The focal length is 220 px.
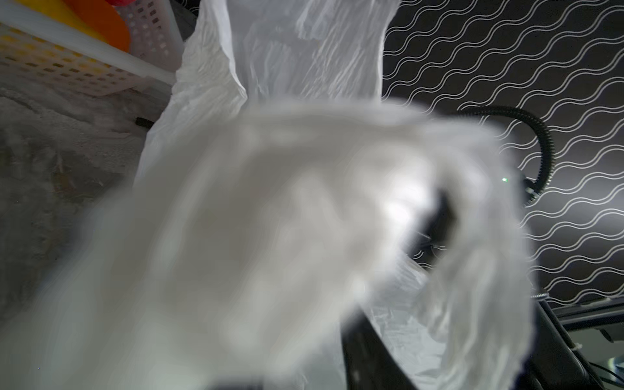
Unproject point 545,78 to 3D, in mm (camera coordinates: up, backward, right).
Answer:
(215, -482, 531)

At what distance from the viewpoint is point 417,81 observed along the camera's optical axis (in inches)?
22.07

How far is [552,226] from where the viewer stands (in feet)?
1.68

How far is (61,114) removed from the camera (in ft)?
0.71

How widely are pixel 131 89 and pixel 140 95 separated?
0.48 inches

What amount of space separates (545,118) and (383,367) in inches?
27.45

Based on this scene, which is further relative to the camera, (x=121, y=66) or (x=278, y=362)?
(x=121, y=66)

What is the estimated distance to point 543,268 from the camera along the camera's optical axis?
0.53 metres

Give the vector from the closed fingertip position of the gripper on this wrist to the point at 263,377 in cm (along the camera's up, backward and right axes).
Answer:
(0.2, 3.5, -1.1)

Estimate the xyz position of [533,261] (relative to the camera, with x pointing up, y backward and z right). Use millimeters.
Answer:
(-181, -534, 556)

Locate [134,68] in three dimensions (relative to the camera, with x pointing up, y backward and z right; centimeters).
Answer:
(9.3, -18.9, -14.9)

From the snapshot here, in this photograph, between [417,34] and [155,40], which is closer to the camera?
[155,40]

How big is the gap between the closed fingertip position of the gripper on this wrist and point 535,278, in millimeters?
738

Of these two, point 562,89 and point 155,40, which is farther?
point 562,89

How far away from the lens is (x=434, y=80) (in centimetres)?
54.8

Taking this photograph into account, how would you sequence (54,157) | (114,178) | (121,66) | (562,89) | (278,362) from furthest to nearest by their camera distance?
(562,89), (114,178), (54,157), (121,66), (278,362)

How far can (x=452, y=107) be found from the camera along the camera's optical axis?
54.3 cm

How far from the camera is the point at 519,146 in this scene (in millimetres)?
511

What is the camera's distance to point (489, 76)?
51.2cm

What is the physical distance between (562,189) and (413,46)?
46.5cm

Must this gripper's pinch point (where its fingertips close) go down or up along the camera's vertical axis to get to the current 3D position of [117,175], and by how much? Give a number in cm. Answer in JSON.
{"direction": "up", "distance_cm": 5.8}

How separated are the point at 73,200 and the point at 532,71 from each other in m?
0.82

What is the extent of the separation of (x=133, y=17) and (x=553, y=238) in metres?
0.89

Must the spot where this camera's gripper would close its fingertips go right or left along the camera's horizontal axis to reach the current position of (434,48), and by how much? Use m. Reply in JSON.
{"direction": "right", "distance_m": 0.321}

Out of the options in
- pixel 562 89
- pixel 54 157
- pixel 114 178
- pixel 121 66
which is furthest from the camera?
pixel 562 89

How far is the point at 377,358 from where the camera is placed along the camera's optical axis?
0.06 metres

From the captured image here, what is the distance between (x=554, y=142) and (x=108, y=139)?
32.40 inches
